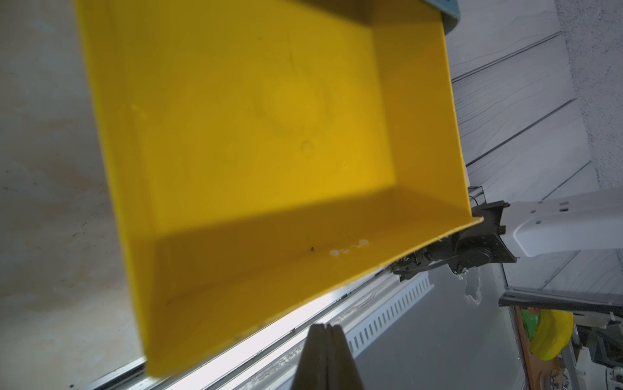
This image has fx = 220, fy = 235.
the point at x=486, y=221 depth value	13.4 inches
the point at x=454, y=266 range from camera	15.5 inches
depth to the point at x=363, y=103	7.0 inches
measured distance the point at x=486, y=221 to the point at x=319, y=80	13.3 inches
